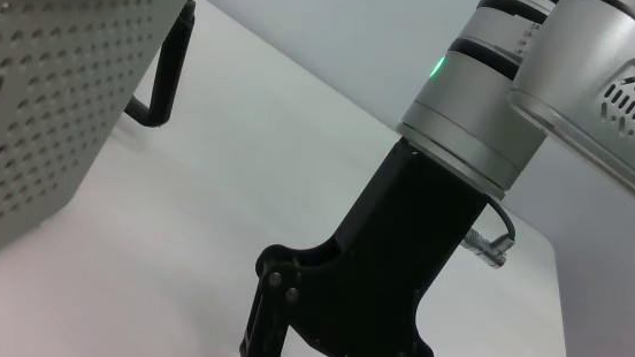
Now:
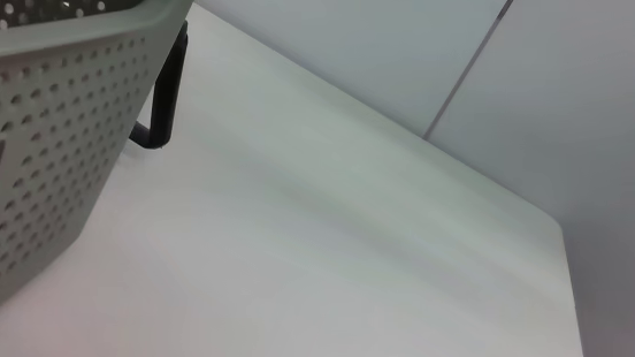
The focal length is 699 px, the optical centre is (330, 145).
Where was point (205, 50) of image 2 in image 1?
[211, 42]
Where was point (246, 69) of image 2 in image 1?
[251, 65]
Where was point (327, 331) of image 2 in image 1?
hidden
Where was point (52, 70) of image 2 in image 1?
[57, 12]
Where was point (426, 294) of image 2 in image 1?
hidden
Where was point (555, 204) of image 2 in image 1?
[549, 224]
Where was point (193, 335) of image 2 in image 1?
[177, 308]
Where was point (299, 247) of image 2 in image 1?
[290, 237]
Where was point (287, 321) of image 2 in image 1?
hidden
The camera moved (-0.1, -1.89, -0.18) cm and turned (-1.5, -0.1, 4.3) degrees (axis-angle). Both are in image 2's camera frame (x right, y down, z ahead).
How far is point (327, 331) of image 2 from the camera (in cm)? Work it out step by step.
In image 1: hidden, so can't triangulate
Estimated depth ≈ 43.0 cm
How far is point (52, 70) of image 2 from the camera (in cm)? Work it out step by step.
In image 1: (57, 12)
Lens distortion: small
Corrected for the turn = (57, 12) rotated by (1.5, 0.1, -4.3) degrees = (47, 14)
Parallax in y = 14 - 70 = -56 px
Pixels from centre = 14 - 145 = -131 px
Depth = (focal length * move down - pixels from centre * move ahead) / parallax = (699 * (-1.89) - (-131) * (-0.18)) / (-56) = (-1321.11 - 23.58) / (-56) = -1344.69 / (-56) = 24.0 cm
